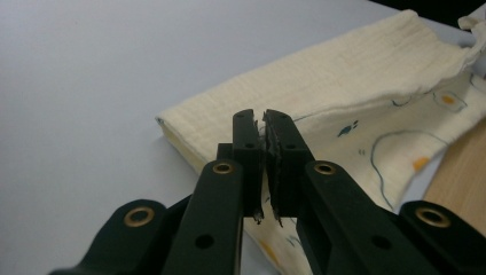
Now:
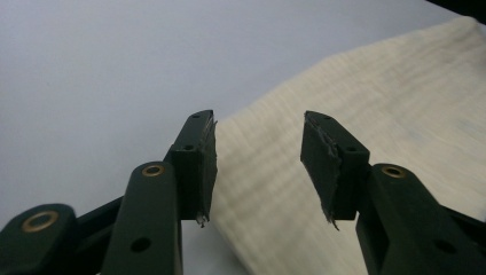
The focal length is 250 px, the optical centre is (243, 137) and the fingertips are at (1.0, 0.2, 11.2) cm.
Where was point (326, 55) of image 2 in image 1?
[292, 51]
